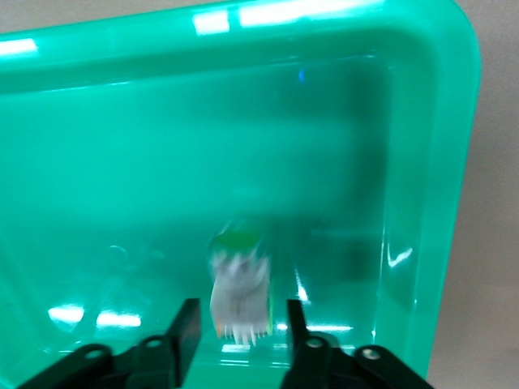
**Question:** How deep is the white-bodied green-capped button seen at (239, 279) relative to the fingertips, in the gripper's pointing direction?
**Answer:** 0.7 in

